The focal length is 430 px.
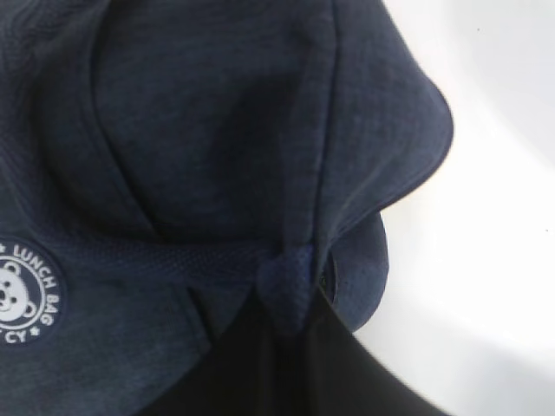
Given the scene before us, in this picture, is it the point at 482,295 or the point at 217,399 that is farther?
the point at 482,295

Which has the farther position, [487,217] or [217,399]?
[487,217]

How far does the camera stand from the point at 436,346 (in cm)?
35.1

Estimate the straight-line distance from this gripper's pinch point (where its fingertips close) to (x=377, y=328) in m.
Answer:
0.243

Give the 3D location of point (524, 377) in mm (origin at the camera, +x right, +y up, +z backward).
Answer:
(212, -158, -369)

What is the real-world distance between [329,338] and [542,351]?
0.383 metres

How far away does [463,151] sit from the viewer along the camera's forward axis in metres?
0.372

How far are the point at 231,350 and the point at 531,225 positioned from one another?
0.389 m

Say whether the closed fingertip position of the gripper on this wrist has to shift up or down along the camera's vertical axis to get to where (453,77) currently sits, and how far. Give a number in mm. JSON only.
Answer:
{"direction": "up", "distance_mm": 137}

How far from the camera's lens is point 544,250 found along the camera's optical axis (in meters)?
0.389

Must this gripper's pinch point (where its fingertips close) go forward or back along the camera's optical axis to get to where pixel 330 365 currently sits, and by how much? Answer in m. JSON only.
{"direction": "back", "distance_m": 0.045}

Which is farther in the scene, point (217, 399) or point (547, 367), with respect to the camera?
point (547, 367)

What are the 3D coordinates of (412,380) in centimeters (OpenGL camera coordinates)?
(10.7, -14.8, -34.2)

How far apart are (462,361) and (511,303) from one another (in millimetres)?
69

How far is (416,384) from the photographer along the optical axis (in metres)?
0.343

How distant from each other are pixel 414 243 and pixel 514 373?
0.471 feet

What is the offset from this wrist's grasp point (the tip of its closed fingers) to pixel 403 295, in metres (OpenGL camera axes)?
(0.100, -0.048, -0.228)

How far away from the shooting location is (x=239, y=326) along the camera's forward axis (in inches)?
3.52

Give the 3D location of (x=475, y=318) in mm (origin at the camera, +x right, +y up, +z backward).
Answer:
(168, -106, -364)

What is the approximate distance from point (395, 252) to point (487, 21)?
0.231 metres

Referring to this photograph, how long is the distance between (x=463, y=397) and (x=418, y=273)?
0.352ft

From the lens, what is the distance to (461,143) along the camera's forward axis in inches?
14.66

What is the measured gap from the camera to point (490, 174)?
1.243 ft

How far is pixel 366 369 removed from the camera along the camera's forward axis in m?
0.074

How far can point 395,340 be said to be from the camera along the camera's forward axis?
34.3 centimetres
